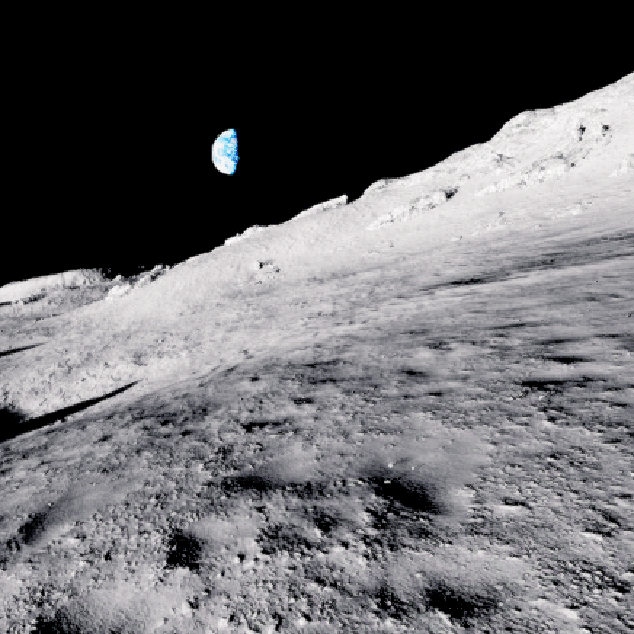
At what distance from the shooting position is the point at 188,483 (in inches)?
211

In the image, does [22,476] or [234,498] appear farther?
[22,476]

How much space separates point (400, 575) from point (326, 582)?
0.51 meters

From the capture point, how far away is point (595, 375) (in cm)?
598

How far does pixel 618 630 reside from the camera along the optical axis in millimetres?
2321

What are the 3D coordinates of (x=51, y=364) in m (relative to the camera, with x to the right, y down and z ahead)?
(-30.52, 5.52, 52.72)

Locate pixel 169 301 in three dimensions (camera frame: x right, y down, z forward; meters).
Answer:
(-23.42, -2.26, 73.49)

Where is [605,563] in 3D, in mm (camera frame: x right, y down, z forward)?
(1750, 1501, 2775)

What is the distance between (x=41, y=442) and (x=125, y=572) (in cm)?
902

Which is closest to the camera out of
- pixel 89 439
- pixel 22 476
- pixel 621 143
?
pixel 22 476

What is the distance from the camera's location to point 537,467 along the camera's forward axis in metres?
4.01

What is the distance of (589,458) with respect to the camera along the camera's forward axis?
3974 millimetres

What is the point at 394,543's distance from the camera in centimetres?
339

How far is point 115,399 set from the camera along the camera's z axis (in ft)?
102

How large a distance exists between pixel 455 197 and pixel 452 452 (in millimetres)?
65638

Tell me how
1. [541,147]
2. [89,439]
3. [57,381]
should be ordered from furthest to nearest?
[541,147], [57,381], [89,439]

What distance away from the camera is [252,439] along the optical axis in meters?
6.45

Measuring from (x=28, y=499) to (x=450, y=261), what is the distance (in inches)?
1540

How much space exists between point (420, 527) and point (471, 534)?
0.38 meters

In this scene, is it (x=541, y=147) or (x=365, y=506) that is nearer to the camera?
(x=365, y=506)

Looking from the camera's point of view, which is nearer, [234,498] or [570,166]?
[234,498]

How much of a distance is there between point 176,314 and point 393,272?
107 feet

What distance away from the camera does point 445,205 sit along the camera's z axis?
212ft
